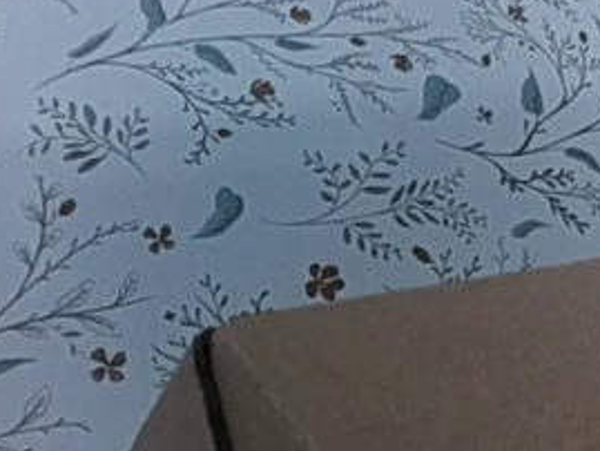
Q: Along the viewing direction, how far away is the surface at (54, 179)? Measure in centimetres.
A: approx. 29.3 cm
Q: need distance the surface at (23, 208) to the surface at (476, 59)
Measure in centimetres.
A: approx. 24.1 cm
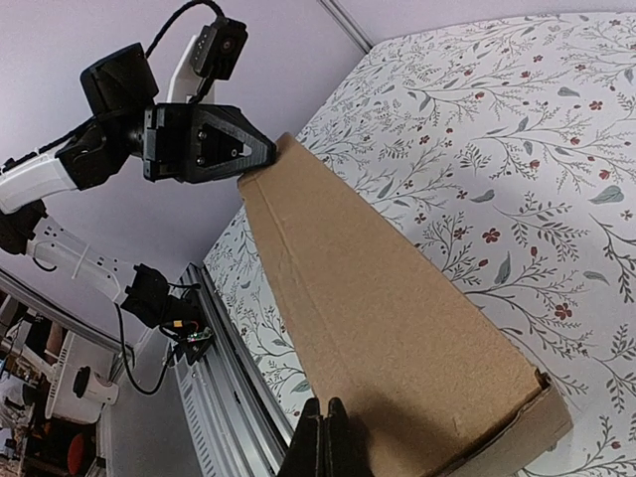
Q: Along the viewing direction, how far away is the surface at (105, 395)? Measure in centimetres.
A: approx. 68.5 cm
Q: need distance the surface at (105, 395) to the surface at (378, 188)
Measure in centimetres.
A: approx. 81.7 cm
